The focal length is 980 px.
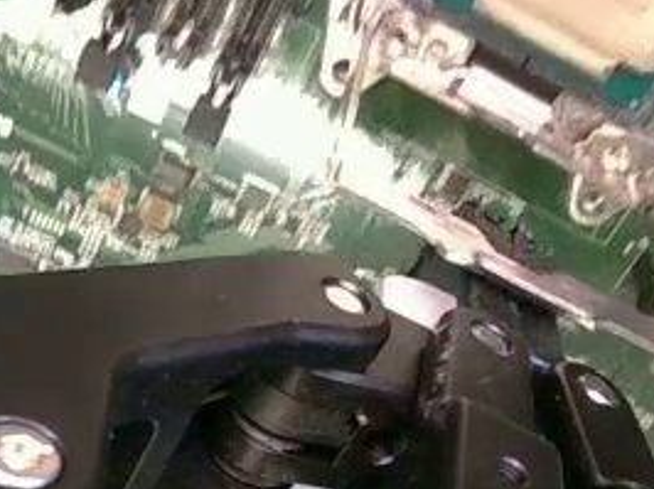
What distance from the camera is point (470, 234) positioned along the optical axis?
0.514 ft

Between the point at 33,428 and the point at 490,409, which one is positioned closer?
the point at 33,428

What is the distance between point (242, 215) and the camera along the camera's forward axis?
20.4 centimetres

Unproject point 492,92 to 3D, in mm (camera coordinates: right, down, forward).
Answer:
(31, -28, 182)

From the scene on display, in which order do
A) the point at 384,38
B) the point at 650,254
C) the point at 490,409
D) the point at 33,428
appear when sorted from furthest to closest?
the point at 650,254
the point at 384,38
the point at 490,409
the point at 33,428

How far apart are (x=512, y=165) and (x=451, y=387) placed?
95 millimetres

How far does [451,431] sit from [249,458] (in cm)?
2.5

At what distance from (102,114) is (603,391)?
0.382ft

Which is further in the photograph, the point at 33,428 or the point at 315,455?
the point at 315,455

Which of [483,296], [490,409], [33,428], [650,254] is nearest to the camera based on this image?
[33,428]

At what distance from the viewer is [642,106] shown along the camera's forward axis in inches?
7.11

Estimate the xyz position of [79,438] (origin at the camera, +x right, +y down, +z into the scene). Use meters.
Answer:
(-0.019, 0.015, 0.074)

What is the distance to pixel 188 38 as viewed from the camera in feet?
0.601

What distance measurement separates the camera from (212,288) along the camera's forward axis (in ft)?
0.340

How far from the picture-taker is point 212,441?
10.8 centimetres

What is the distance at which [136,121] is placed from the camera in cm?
19.7

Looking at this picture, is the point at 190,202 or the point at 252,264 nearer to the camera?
the point at 252,264

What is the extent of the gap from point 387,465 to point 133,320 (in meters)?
0.038

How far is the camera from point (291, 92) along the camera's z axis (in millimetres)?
191

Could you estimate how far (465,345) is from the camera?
0.118m

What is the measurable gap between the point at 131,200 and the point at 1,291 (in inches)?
4.71

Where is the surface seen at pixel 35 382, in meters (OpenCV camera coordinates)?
(-0.023, 0.011, 0.078)
